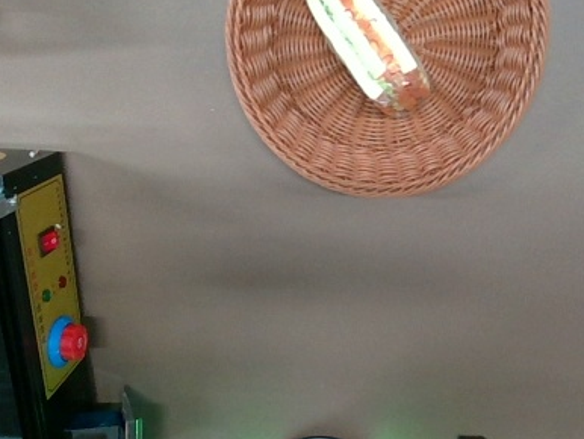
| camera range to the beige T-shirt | No beige T-shirt in this image. |
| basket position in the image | column 297, row 141 |
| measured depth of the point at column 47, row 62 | 64.5 cm. |
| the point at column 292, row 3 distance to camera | 58.2 cm. |
